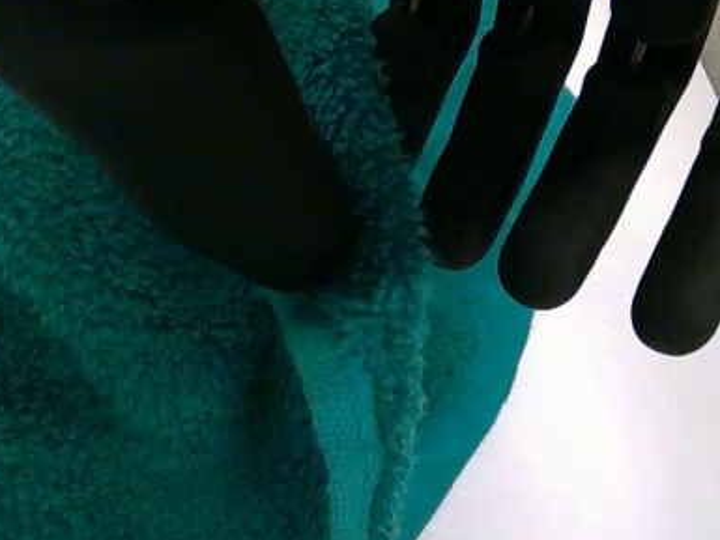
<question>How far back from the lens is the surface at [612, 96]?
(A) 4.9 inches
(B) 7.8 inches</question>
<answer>(A)</answer>
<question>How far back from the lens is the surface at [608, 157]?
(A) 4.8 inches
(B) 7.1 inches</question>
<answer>(A)</answer>
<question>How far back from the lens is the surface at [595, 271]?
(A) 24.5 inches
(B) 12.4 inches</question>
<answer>(B)</answer>
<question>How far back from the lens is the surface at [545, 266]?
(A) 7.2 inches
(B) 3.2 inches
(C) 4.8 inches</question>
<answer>(C)</answer>
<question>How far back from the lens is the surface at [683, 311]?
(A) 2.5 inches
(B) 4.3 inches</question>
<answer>(B)</answer>
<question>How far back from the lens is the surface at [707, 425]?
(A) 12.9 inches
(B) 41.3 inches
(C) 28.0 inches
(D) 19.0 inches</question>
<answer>(A)</answer>
